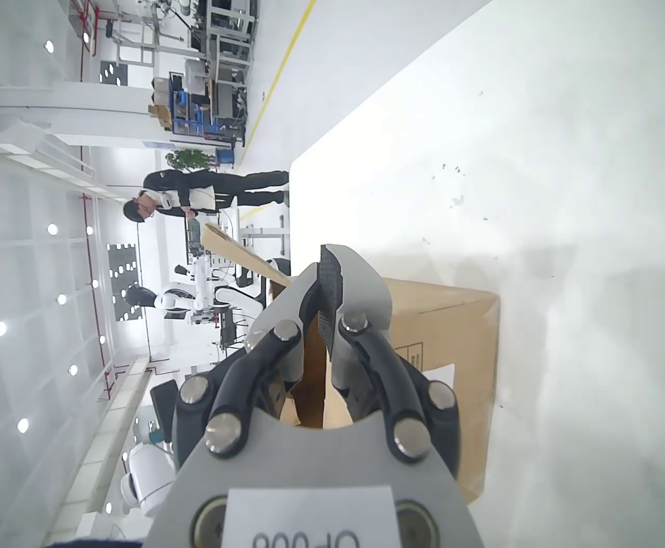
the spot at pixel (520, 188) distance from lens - 0.204 m
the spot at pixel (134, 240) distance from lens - 6.014 m
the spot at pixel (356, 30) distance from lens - 1.373 m
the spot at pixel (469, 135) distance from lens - 0.240 m
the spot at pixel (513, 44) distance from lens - 0.190 m
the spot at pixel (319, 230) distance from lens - 0.616 m
